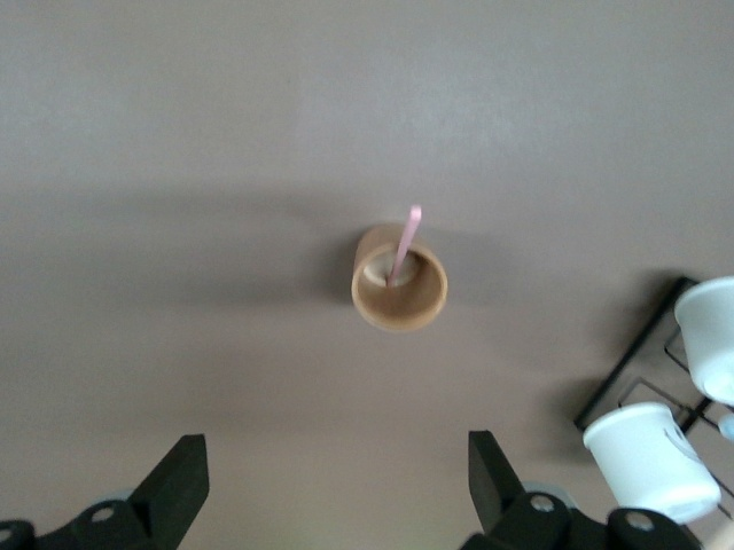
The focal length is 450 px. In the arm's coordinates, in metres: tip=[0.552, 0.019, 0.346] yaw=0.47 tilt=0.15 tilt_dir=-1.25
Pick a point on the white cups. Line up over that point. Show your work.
White cups: at (671, 453)
Where the gripper would land: (360, 274)
Offset right in the picture ≈ 0.287 m
Offset up in the picture ≈ -0.168 m
Picture right, in the arm's axes = (cos(yaw), sin(yaw)) = (cos(0.47), sin(0.47)) = (0.892, 0.453)
Picture up, in the arm's axes = (-sin(yaw), cos(yaw)) = (-0.453, 0.892)
Move = offset right × picture right + offset up × picture up = 0.287 × (0.892, 0.453) + (-0.168) × (-0.453, 0.892) = (0.332, -0.020) m
New position = tip + move = (0.552, 0.019) + (0.332, -0.020) = (0.884, -0.001) m
Distance to move = √(0.332² + (-0.020)²) = 0.333 m
Lined up before the move (within 0.02 m)? 0.333 ≥ 0.02, so no
